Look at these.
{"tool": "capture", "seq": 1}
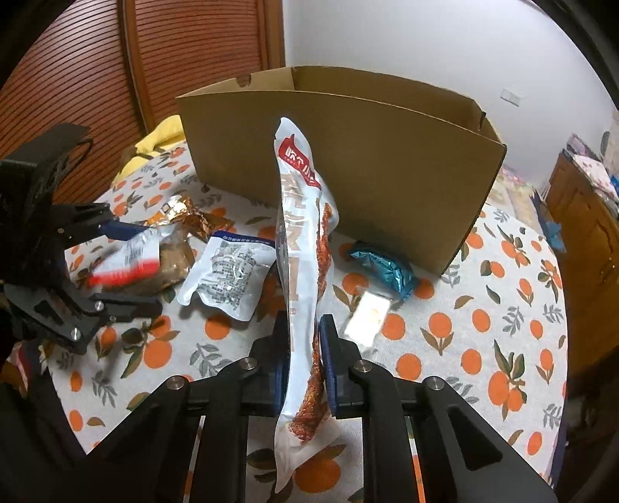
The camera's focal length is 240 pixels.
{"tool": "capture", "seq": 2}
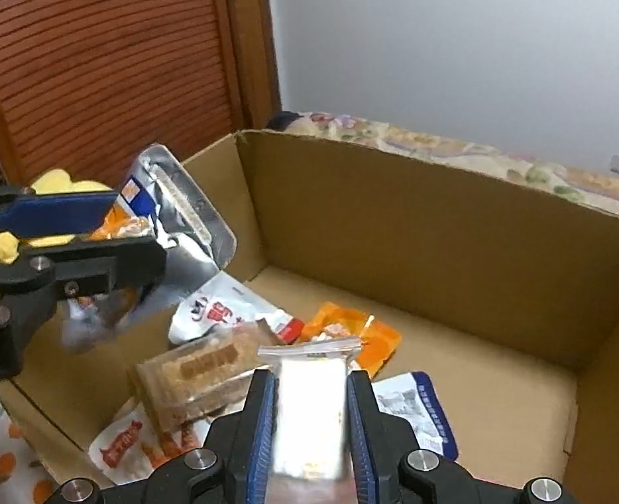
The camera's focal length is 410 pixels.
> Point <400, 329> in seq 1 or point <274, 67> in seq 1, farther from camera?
point <274, 67> in seq 1
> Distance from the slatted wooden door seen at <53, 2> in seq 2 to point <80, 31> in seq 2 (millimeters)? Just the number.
96
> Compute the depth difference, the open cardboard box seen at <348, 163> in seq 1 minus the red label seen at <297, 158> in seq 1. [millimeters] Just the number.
56
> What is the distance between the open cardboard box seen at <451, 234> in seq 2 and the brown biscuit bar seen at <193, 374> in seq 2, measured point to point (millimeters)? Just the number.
183
